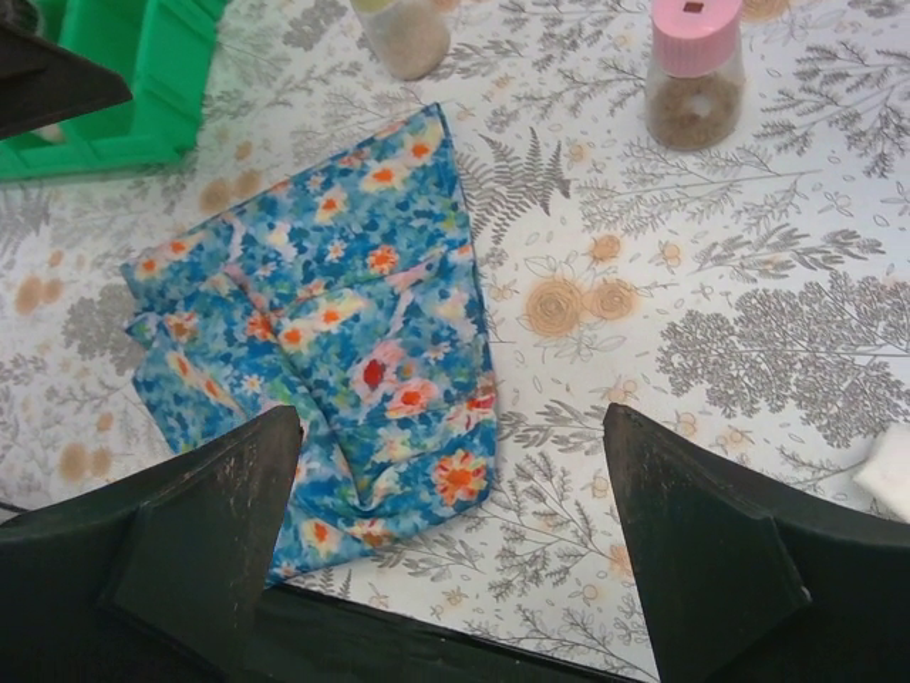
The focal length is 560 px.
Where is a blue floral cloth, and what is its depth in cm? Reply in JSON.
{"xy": [327, 342], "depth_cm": 45.7}
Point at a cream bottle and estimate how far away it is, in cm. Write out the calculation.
Location: (405, 29)
Endpoints: (368, 40), (450, 40)
Size in the image = 450 - 368 = 82 px
Actual size ~ 7.0 cm
Distance from the camera = focal length * actual size / size in the image = 560 * 7.0 / 82 = 47.8 cm
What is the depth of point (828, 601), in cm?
6.0
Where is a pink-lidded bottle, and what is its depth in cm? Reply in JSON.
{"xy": [694, 78], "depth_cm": 32.6}
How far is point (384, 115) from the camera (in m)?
0.50
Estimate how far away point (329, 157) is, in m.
0.51
